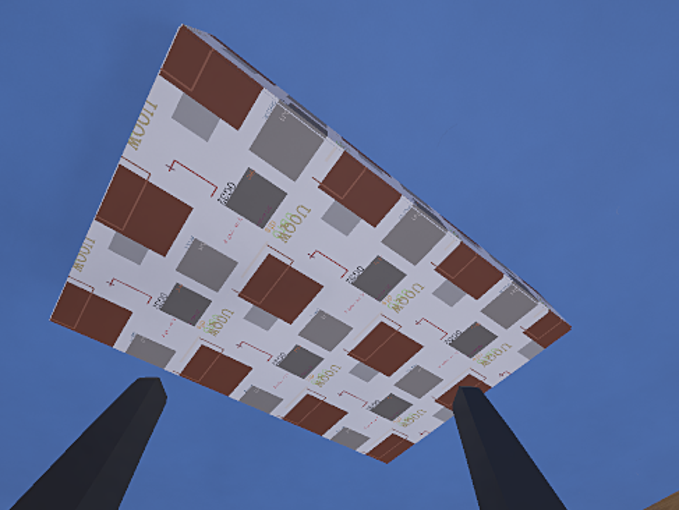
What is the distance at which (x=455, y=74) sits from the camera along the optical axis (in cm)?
13.9

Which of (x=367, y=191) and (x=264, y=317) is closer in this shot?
(x=367, y=191)

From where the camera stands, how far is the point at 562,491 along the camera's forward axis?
307mm

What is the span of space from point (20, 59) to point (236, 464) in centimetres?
28.9

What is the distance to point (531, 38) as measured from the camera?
0.133 metres

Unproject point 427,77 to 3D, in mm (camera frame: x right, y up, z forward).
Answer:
(37, 76, 139)

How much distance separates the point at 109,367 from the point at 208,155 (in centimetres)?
17.6

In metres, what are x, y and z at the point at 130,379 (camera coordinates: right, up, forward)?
(-0.140, -0.083, 0.219)

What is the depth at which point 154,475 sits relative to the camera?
273mm

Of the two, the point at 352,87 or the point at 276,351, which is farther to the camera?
the point at 276,351

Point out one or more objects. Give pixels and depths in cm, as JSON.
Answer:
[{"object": "book", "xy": [290, 265], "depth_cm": 14.3}]

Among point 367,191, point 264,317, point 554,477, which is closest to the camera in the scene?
point 367,191

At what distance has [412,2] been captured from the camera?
0.126 m

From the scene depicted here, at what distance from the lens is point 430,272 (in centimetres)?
14.7

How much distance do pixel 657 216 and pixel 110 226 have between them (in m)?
0.264

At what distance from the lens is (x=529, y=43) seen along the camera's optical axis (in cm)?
13.4

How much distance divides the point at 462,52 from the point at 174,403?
0.884 feet

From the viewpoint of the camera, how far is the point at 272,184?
0.412 ft
